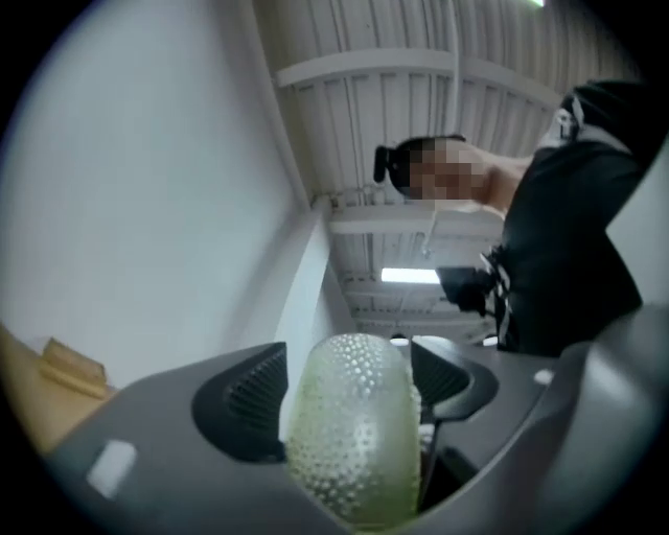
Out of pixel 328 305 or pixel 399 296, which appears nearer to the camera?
pixel 328 305

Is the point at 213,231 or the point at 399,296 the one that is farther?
the point at 399,296

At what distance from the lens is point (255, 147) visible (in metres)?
0.871

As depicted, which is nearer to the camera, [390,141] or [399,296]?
[390,141]

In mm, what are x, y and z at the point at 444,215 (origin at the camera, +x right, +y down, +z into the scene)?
(1210, -571, 1604)

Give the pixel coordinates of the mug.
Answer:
[353, 427]

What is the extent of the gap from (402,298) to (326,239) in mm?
2571

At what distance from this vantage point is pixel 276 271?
3.912ft

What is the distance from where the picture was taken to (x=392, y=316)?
405.0 centimetres

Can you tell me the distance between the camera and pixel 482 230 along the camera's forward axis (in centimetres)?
151.8

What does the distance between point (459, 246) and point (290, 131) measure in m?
2.649

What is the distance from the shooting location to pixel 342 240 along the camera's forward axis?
8.133ft

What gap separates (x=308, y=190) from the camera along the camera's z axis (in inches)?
61.51

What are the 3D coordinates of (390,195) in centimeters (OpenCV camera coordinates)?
(59.9, -83.7, 178.0)

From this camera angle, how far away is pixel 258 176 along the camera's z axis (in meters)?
0.962

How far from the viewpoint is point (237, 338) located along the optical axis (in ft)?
2.751

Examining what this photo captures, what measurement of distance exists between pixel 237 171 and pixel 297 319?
109.2 centimetres

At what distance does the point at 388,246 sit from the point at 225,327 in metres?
2.285
